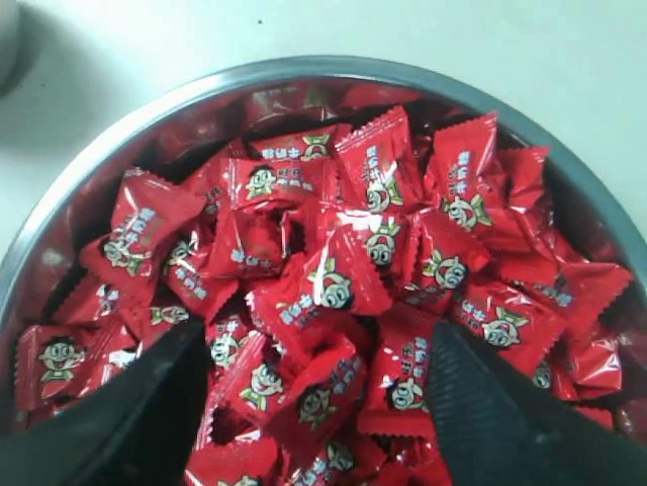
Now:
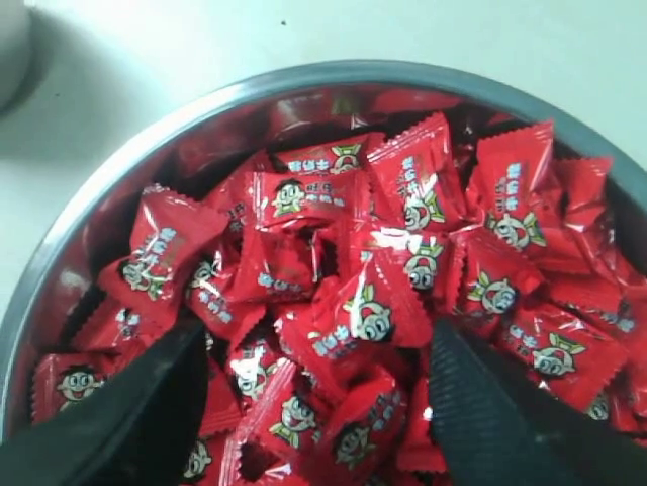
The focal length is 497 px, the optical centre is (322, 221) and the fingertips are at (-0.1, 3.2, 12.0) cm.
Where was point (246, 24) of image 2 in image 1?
[225, 22]
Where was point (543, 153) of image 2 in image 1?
[488, 141]
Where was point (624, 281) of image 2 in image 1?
[562, 259]
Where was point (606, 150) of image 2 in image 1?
[544, 139]
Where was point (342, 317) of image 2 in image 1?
[306, 287]
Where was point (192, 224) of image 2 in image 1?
[170, 205]
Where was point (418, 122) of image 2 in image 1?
[380, 114]
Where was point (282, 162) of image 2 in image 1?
[256, 150]
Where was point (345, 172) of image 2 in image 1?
[314, 160]
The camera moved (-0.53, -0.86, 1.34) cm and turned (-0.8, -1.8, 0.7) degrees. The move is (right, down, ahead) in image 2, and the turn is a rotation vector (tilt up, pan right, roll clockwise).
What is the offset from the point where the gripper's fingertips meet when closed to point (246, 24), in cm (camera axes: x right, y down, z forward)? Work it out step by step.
Match in image 1: (225, 22)
Lens distortion: small
Corrected for the turn = (225, 22) rotated by (0.8, 1.8, -0.7) degrees = (238, 16)
Parallax in x = 238 − 246 = -8 px, too small to triangulate
Depth by eye ≈ 20.6 cm
Right of the camera = (x − centre x) × depth ÷ focal length = (246 − 322) × 20.6 ÷ 497 = -3.2 cm
Down from the camera = (y − centre y) × depth ÷ focal length = (24 − 221) × 20.6 ÷ 497 = -8.2 cm
Offset = (right, down, depth) − fingertips = (-3.2, -8.2, 20.6) − (-0.1, 3.2, 12.0) = (-3.1, -11.4, 8.6) cm
Would closing now pinch that exact spot? no
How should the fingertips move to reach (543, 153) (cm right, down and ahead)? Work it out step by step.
Match in image 1: (488, 141)
Lens distortion: small
Corrected for the turn = (488, 141) rotated by (0.8, 1.8, -0.7) degrees = (505, 131)
Parallax in x = 505 − 543 = -38 px
Pixels from centre = 505 − 322 = 183 px
Depth = (focal length × move right − pixels from centre × move ahead) ÷ parallax = (497 × (-0.53) − 183 × 1.34) ÷ (-38) = (-263.41 − 245.22) ÷ (-38) = -508.63 ÷ (-38) = 13.4 cm
Right of the camera = (x − centre x) × depth ÷ focal length = (543 − 322) × 13.4 ÷ 497 = 6.0 cm
Down from the camera = (y − centre y) × depth ÷ focal length = (153 − 221) × 13.4 ÷ 497 = -1.8 cm
Offset = (right, down, depth) − fingertips = (6.0, -1.8, 13.4) − (-0.1, 3.2, 12.0) = (6.1, -5.0, 1.4) cm
Would closing now pinch that exact spot? no
